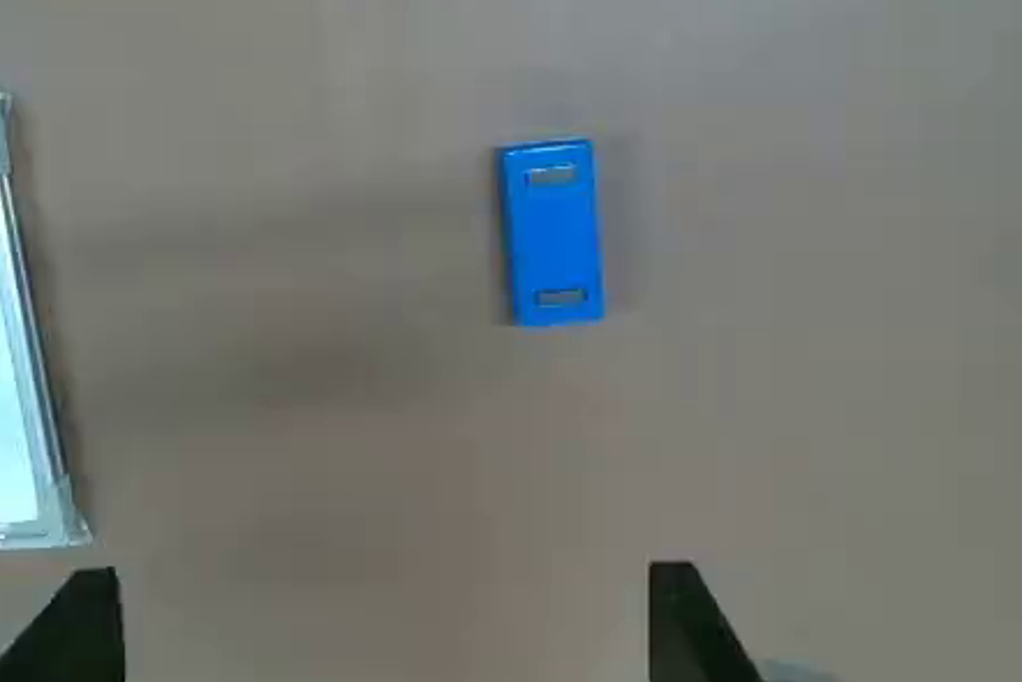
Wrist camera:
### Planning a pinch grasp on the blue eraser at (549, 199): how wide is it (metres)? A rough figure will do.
0.05 metres

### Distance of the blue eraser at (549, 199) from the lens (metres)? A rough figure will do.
0.52 metres

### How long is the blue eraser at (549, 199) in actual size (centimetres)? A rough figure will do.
11 centimetres

